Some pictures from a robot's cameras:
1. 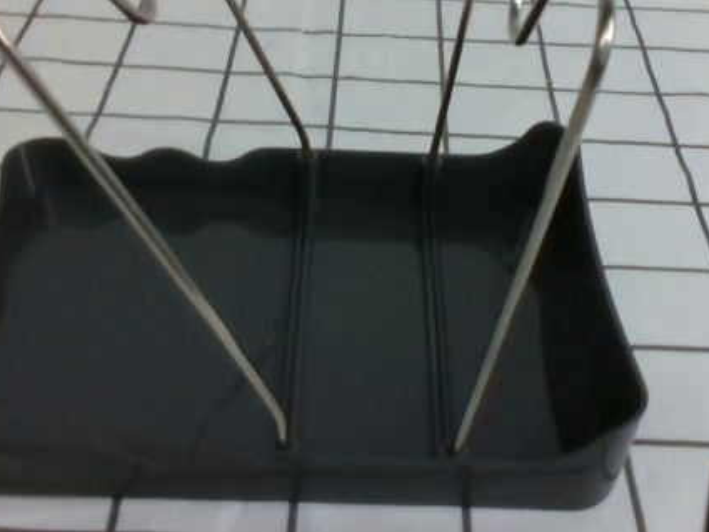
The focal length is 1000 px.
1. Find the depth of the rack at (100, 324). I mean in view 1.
41.0 centimeters or so.
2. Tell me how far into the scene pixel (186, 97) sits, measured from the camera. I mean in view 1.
53.5 centimeters or so.
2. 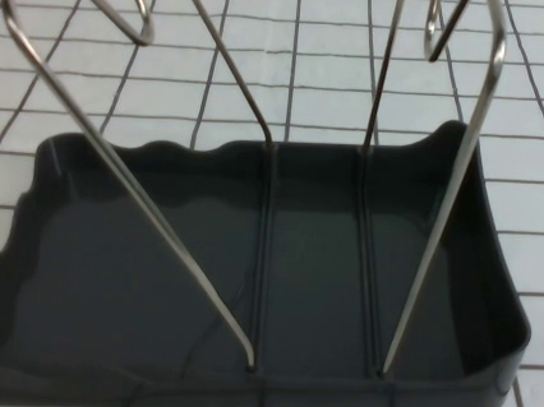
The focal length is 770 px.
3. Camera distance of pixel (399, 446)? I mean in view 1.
The depth is 36.4 centimeters.
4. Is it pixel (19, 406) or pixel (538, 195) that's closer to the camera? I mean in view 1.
pixel (19, 406)
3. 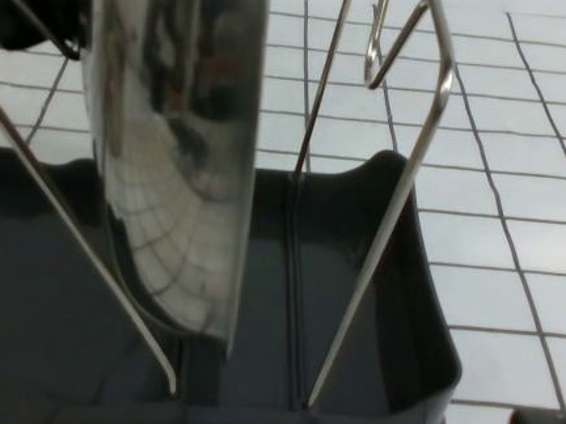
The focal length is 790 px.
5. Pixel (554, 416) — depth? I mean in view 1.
It's about 37.5 centimeters away.
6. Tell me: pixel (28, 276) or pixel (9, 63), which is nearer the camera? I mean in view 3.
Pixel (28, 276) is nearer.
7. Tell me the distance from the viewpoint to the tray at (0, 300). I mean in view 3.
That's 39.4 centimeters.
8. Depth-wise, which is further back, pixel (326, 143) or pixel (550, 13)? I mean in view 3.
The more distant is pixel (550, 13).
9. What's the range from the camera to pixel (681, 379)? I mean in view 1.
Roughly 39.4 centimeters from the viewpoint.
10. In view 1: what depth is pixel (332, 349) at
Pixel (332, 349) sits about 39.7 centimeters away.
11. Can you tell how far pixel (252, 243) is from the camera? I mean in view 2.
The depth is 42.5 centimeters.
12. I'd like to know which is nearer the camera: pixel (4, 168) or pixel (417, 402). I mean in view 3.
Pixel (417, 402) is closer.
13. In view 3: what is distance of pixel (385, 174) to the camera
I'd say 45.2 centimeters.
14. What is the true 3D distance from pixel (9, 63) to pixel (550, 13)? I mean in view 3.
Approximately 44.9 centimeters.
